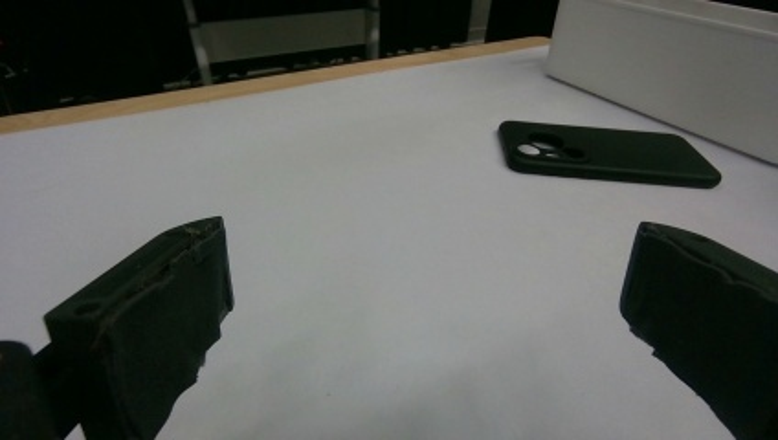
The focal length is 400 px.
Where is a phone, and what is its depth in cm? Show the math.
Position in the image: (547, 149)
Edges: (502, 145), (706, 162)
Size in pixels = √((706 - 502)² + (162 - 145)²) = 205 px
True size ≈ 16.5 cm
Distance = focal length × true size / size in pixels = 400 × 16.5 / 205 = 32.2 cm
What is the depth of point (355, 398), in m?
0.168
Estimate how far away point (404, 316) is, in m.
0.201
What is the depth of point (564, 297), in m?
0.215
